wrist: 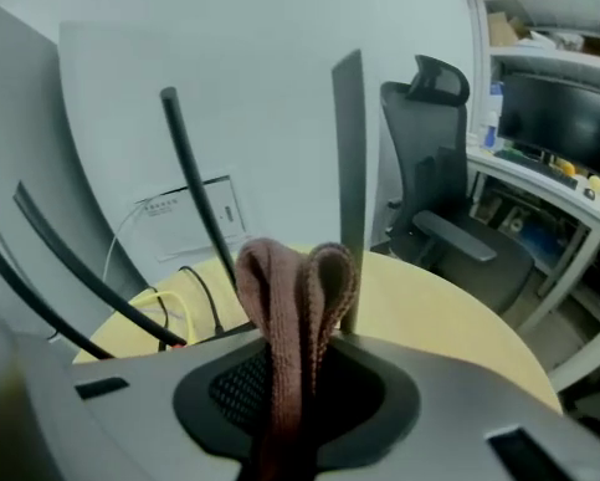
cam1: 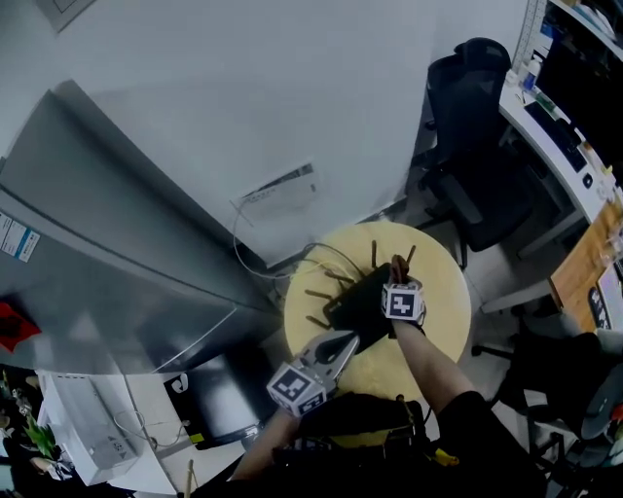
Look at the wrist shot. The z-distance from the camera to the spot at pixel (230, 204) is 488 mm.
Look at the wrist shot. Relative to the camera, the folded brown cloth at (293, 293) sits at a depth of 80 mm.
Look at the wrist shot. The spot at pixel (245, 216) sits 541 mm from the camera.
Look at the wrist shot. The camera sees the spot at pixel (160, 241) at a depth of 486 mm.
